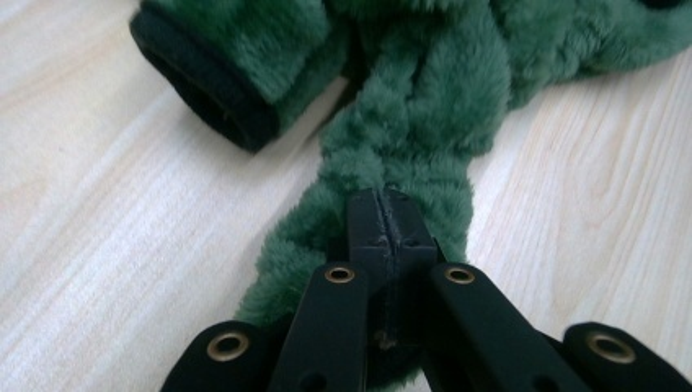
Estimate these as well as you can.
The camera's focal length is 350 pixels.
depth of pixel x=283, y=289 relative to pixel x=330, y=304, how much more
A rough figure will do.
Something like 3 cm.
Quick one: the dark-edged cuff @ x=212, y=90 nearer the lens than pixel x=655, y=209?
Yes
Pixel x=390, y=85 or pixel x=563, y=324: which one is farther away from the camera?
Looks like pixel x=563, y=324.
